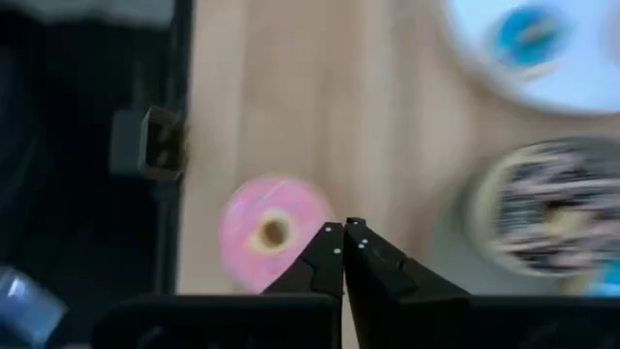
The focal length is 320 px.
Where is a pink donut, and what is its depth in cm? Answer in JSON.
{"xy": [276, 209], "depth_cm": 21.2}
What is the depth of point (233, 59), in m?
0.260
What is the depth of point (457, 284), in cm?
21.9
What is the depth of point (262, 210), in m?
0.213
